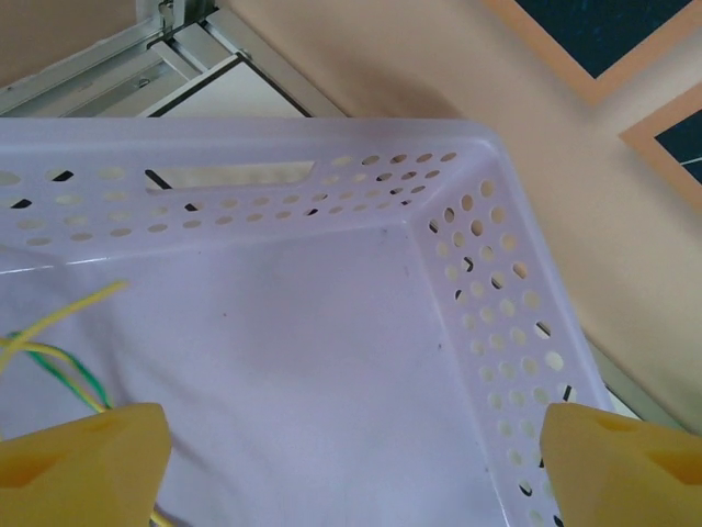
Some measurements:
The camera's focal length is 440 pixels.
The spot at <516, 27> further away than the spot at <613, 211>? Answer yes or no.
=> No
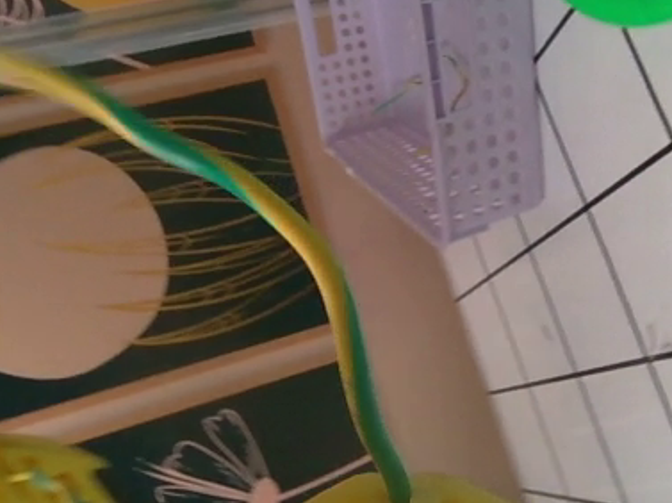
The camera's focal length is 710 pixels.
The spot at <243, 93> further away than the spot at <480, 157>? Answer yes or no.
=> Yes
